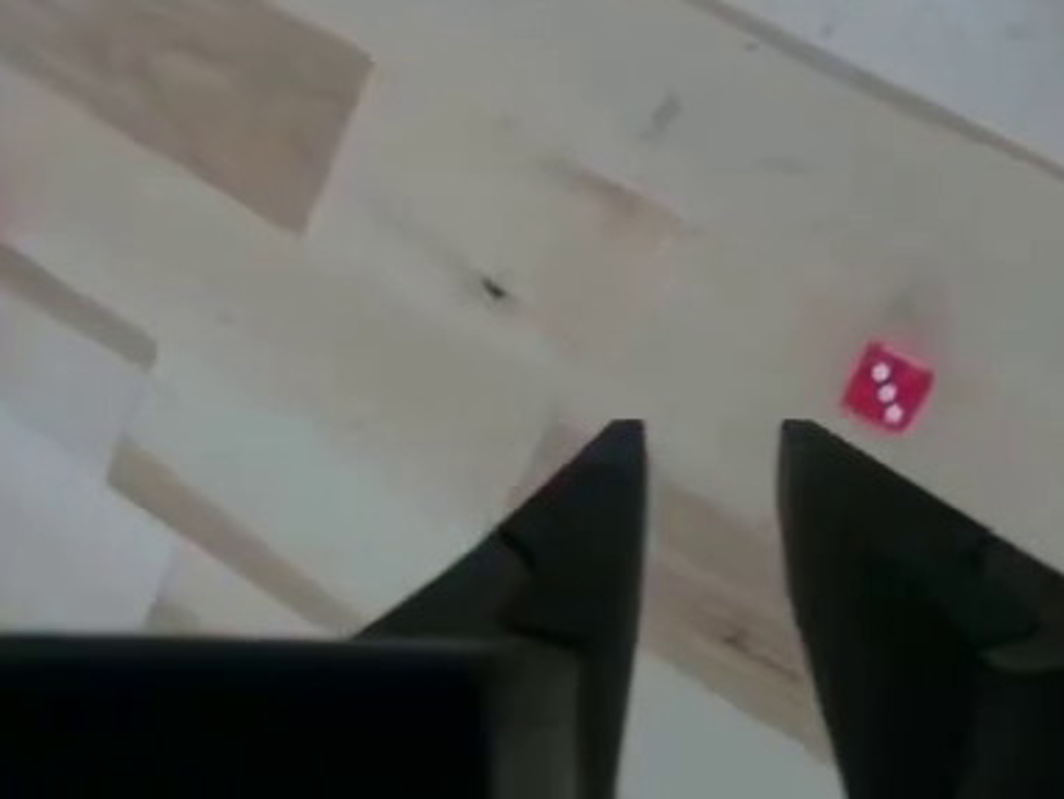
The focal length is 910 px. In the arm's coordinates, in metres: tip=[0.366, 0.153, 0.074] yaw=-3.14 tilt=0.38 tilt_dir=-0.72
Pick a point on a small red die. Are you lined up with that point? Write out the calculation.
Small red die: at (889, 384)
Going straight down, the gripper lands at: (793, 342)
Error right in the image ≈ 0.019 m
Error up in the image ≈ -0.005 m
Image right, in the arm's axes = (cos(yaw), sin(yaw)) = (cos(-3.14), sin(-3.14)) = (-1.000, -0.002)
Image up, in the arm's axes = (-sin(yaw), cos(yaw)) = (0.002, -1.000)
Move = error right × image right + error up × image up = 0.019 × (-1.000, -0.002) + (-0.005) × (0.002, -1.000) = (-0.019, 0.005) m
Goal = tip + move = (0.366, 0.153) + (-0.019, 0.005) = (0.347, 0.158) m
Length of the move = √((-0.019)² + 0.005²) = 0.01965 m
Lined up (within 0.02 m)? 0.01965 < 0.02, so yes
